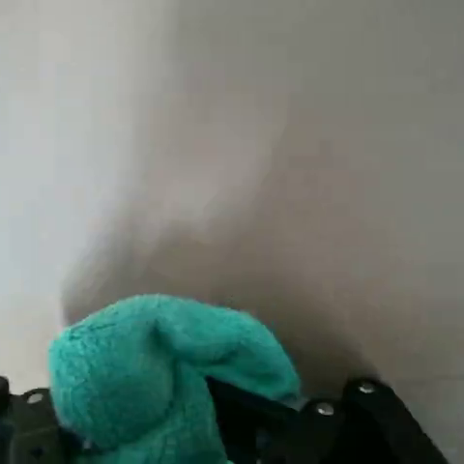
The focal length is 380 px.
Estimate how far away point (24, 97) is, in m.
0.114
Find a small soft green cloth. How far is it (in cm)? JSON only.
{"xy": [129, 367], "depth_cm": 10.0}
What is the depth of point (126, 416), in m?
0.097
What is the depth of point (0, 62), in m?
0.112
